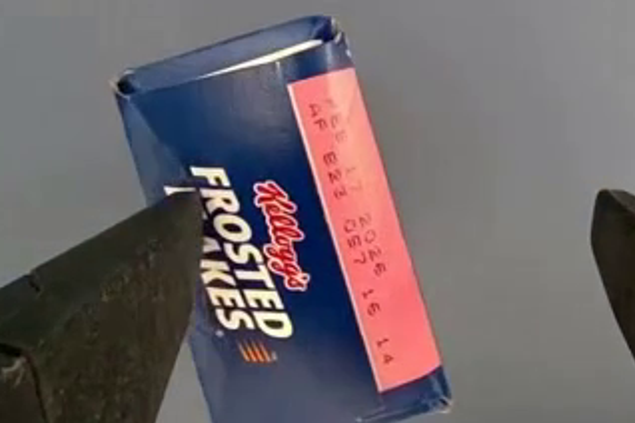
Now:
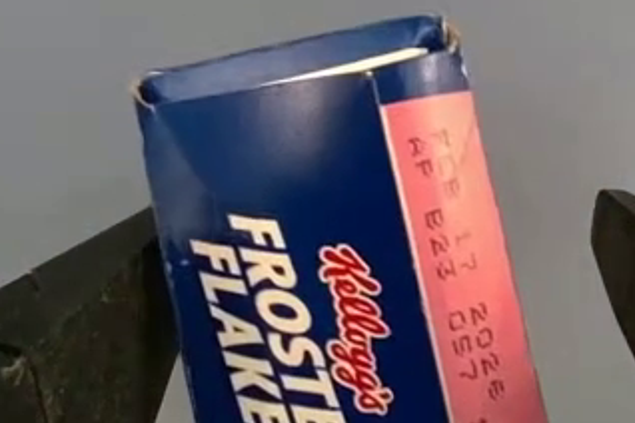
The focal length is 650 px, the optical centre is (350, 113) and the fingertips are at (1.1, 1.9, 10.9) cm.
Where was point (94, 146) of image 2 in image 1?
[76, 128]
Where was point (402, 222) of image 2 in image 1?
[308, 162]
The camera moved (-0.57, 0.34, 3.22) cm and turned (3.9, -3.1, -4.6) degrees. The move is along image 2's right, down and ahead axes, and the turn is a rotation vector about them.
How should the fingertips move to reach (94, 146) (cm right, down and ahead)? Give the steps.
In image 1: (76, 128)
Lens distortion: small
With the camera's turn undone = (76, 128) rotated by (-3.9, 3.1, 4.6) degrees = (114, 151)
Parallax in x = 114 − 94 = 20 px
Pixels from centre = 114 − 350 = -236 px
Depth = (focal length × move right − pixels from centre × move ahead) / parallax = (650 × (-0.57) − (-236) × 3.22) / 20 = (-370.5 − (-759.92)) / 20 = 389.42 / 20 = 19.5 cm
Right of the camera = (x − centre x) × depth / focal length = (94 − 350) × 19.5 / 650 = -7.7 cm
Down from the camera = (y − centre y) × depth / focal length = (146 − 113) × 19.5 / 650 = 1.0 cm
Offset = (right, down, depth) − fingertips = (-7.7, 1.0, 19.5) − (1.1, 1.9, 10.9) = (-8.8, -0.9, 8.6) cm
Is that point where the fingertips would close? no
